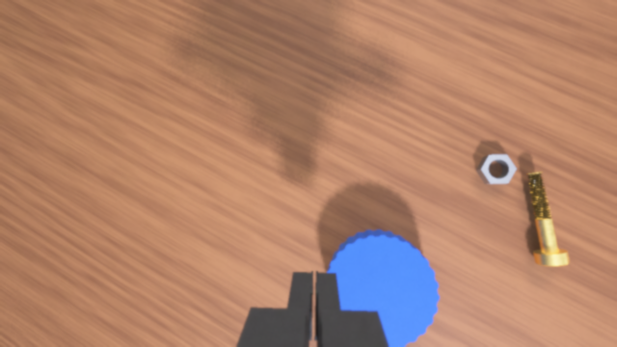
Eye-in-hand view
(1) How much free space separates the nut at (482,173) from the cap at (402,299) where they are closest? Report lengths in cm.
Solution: about 5 cm
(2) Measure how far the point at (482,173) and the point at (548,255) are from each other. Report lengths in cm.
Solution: about 5 cm
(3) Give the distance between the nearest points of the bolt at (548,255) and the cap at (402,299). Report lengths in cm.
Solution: about 6 cm
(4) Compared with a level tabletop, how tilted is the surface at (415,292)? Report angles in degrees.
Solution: about 0°
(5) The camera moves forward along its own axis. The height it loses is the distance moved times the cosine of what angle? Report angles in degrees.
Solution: about 9°
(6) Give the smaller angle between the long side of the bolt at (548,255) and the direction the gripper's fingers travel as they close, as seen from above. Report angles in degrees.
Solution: about 80°
